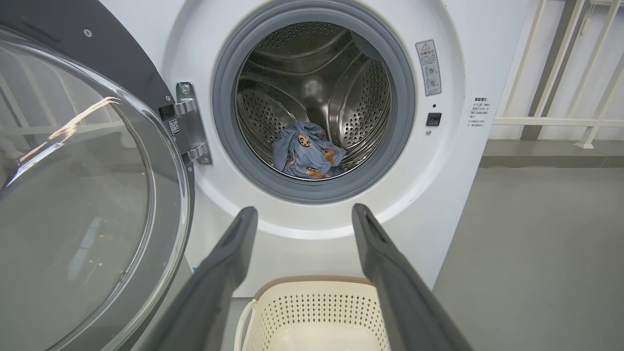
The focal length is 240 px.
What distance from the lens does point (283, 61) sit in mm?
613

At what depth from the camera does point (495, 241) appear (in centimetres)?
71.8

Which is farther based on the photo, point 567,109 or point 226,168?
point 567,109

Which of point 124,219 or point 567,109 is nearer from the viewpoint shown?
point 124,219

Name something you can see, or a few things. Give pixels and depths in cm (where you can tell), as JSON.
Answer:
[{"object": "grey-blue rubber ring", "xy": [224, 122]}, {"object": "perforated steel drum", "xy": [351, 98], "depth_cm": 64.1}, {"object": "bright metal hinge", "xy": [190, 122], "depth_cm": 34.9}]

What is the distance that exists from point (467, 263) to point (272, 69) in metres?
0.75

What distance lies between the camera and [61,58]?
16.3 centimetres

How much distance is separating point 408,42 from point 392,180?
0.22m

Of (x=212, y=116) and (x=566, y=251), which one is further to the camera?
(x=566, y=251)

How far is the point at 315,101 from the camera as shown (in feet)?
2.22

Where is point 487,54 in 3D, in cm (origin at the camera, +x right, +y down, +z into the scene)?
(23.9, -15.9, 31.0)

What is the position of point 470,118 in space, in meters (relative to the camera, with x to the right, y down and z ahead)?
(0.242, -0.080, 0.353)

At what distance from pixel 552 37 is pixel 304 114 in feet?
4.19

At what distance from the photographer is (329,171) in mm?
528

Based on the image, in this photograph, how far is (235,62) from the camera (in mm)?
328

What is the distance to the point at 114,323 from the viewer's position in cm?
20.5

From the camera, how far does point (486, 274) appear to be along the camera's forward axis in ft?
2.01

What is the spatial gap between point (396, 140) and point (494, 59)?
16.9 cm
